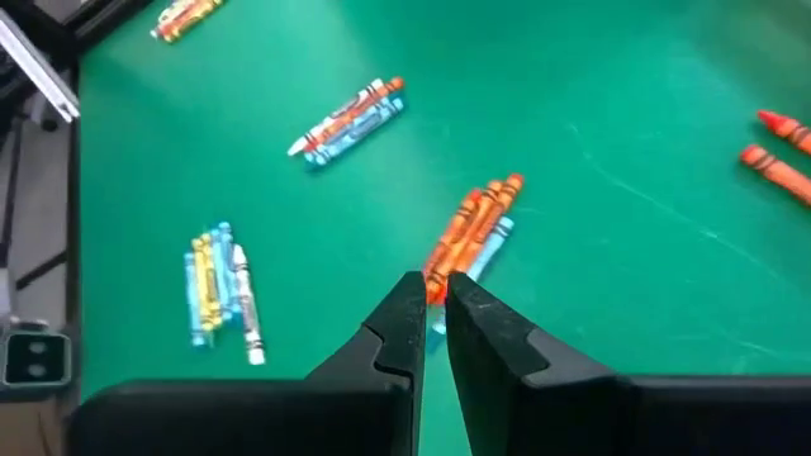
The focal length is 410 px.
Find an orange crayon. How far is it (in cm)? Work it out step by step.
Position in the image: (463, 217)
Opposite edges: (431, 270), (479, 190)
Apparent size = sqrt((479 - 431)^2 + (270 - 190)^2) = 93 px
Physical size ≈ 5.8 cm
Distance from the camera = focal length * physical size / apparent size = 410 * 5.8 / 93 = 25.6 cm
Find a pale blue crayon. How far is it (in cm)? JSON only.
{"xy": [198, 335], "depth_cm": 30.1}
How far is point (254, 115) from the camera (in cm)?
36.8
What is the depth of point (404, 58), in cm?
32.5
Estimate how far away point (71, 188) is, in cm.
43.9
